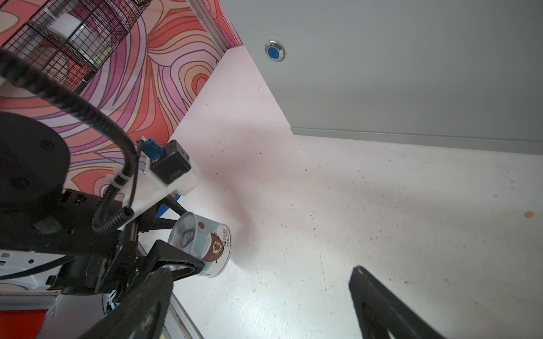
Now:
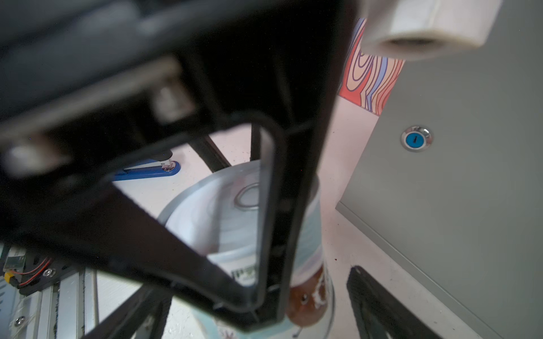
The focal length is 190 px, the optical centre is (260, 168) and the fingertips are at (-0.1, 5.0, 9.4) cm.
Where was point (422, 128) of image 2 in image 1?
[269, 41]
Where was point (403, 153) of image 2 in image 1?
[281, 65]
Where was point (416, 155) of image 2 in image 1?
[287, 60]
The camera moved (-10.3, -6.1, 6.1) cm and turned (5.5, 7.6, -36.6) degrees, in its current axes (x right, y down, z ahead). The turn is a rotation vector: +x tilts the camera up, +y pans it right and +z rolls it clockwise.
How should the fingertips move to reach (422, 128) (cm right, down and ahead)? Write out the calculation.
Same point in image 1: (269, 41)
Lens distortion: small
Without the rotation = (269, 41) rotated by (-5.5, -7.6, 36.6) degrees = (309, 87)
Disparity in x = 309 - 422 = -113 px
Pixels from centre = 309 - 260 = 49 px
Depth = (focal length · move right - pixels from centre · move ahead) / disparity = (190 · (-10.3) - 49 · 6.1) / (-113) = (-1957 - 298.9) / (-113) = -2255.9 / (-113) = 20.0 cm
Right of the camera ≈ 17.1 cm
Down from the camera ≈ -4.0 cm
Offset = (right, down, depth) - fingertips = (17.1, -4.0, 20.0) - (-0.1, 5.0, 9.4) = (17.2, -9.0, 10.6) cm
Would the fingertips close on that exact spot? no
